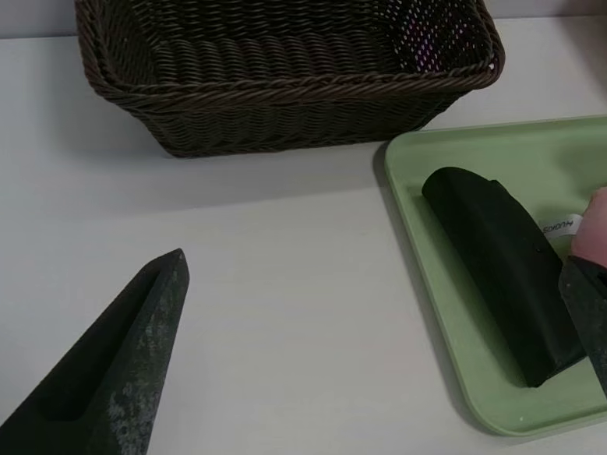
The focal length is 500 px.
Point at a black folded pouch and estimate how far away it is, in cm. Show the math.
Position in the image: (506, 265)
Edges: (459, 168), (567, 366)
Apparent size = sqrt((567 - 459)^2 + (366 - 168)^2) = 226 px
Actual size ≈ 16.7 cm
Depth = focal length * actual size / apparent size = 500 * 16.7 / 226 = 36.9 cm
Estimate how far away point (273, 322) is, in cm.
36.1
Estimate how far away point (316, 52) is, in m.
0.477
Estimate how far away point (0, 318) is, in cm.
33.7
